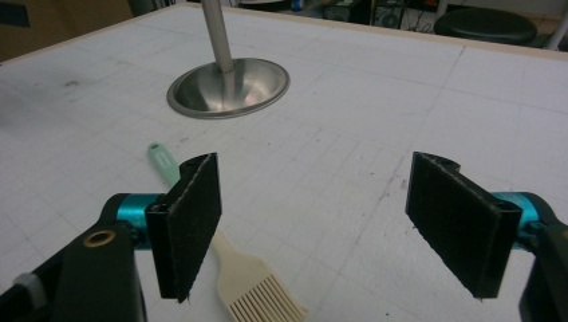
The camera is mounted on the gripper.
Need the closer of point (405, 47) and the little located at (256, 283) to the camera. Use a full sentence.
Of the little located at (256, 283) and point (405, 47), the one nearer the lens is the little located at (256, 283).

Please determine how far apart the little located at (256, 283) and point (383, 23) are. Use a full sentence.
The estimated distance from point (383, 23) to the little located at (256, 283) is 188.8 cm.

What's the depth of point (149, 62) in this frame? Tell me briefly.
In camera coordinates, point (149, 62) has a depth of 42.9 cm.

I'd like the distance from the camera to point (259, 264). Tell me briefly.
The camera is separated from point (259, 264) by 17.0 cm.

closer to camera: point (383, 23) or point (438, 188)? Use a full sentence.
Checking point (383, 23) against point (438, 188), the one with less depth is point (438, 188).

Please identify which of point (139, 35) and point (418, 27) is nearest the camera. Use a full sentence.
Out of point (139, 35) and point (418, 27), closest to the camera is point (139, 35).

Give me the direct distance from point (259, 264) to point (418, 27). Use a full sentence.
The vector from point (259, 264) to point (418, 27) has a length of 233.7 cm.

